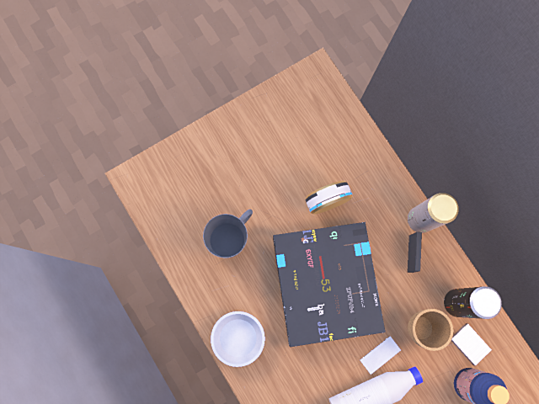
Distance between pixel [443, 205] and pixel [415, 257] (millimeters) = 119
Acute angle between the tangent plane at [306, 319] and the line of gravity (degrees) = 90
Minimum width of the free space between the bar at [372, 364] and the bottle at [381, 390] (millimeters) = 11
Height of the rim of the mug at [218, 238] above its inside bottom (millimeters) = 69
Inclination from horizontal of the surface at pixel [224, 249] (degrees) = 0
